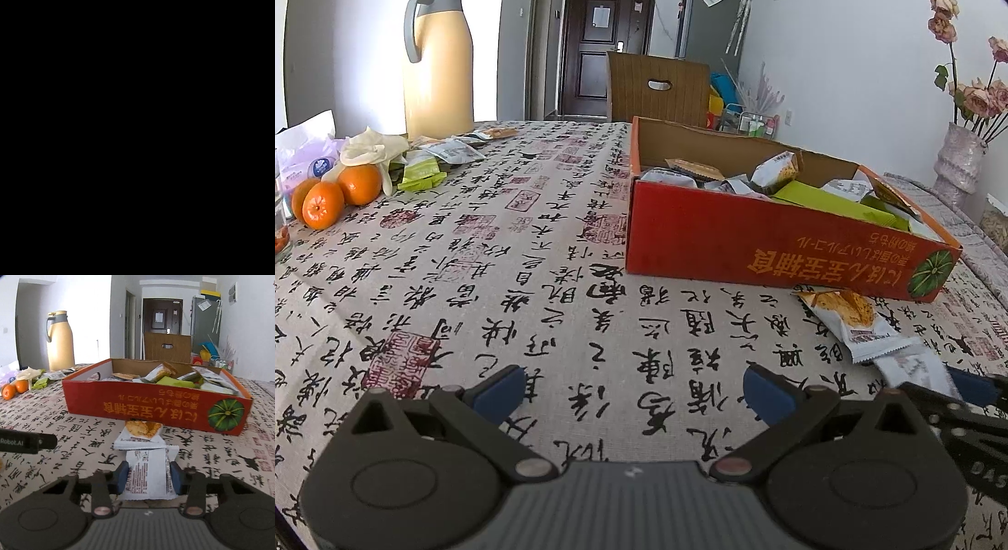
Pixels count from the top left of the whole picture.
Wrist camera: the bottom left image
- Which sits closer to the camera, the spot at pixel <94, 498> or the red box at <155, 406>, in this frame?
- The spot at pixel <94, 498>
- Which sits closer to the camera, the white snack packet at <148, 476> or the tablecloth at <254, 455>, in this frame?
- The white snack packet
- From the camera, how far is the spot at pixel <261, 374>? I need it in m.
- Roughly 0.993 metres
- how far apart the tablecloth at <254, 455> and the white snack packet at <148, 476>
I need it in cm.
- Roughly 17.5 centimetres
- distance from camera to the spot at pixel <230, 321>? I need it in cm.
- Roughly 176.0 centimetres
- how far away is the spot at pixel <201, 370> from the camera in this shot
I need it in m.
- Roughly 0.259 metres
